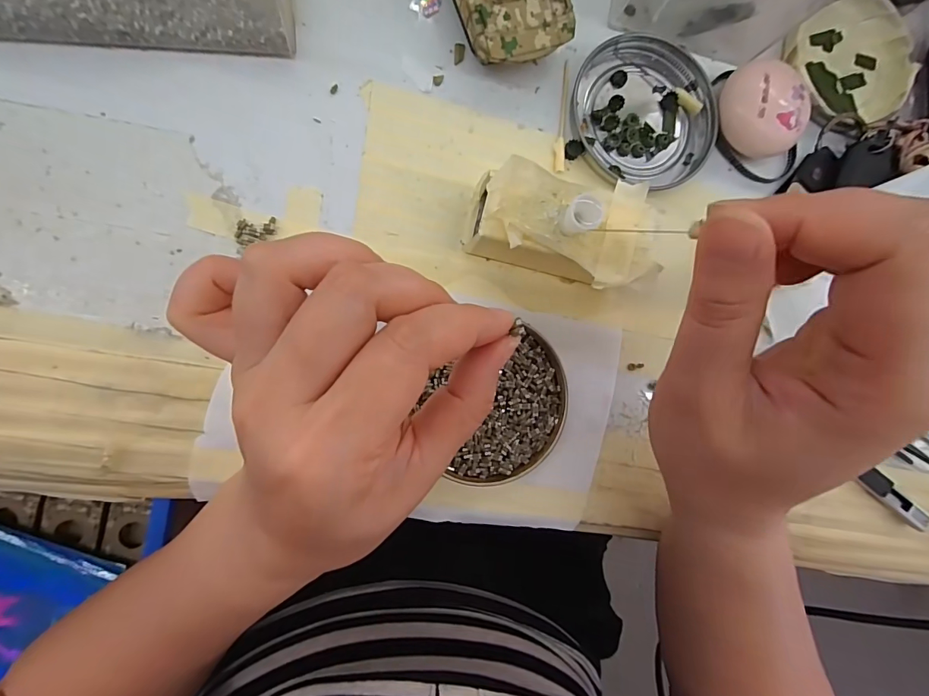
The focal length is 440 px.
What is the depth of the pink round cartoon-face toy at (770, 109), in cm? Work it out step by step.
Edge pixels: (762, 59), (762, 159)
Real span ~ 5.3 cm
Span in the image = 159 - 59 = 100 px
Distance from the camera = focal length * real span / span in the image = 440 * 5.3 / 100 = 23.3 cm
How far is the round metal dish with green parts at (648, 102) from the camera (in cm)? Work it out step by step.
Edge pixels: (649, 34), (650, 190)
Real span ~ 8.2 cm
Span in the image = sqrt((650 - 649)**2 + (190 - 34)**2) = 156 px
Distance from the camera = focal length * real span / span in the image = 440 * 8.2 / 156 = 23.1 cm
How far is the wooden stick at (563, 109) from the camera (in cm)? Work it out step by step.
Edge pixels: (564, 63), (559, 172)
Real span ~ 5.6 cm
Span in the image = sqrt((564 - 559)**2 + (172 - 63)**2) = 109 px
Distance from the camera = focal length * real span / span in the image = 440 * 5.6 / 109 = 22.6 cm
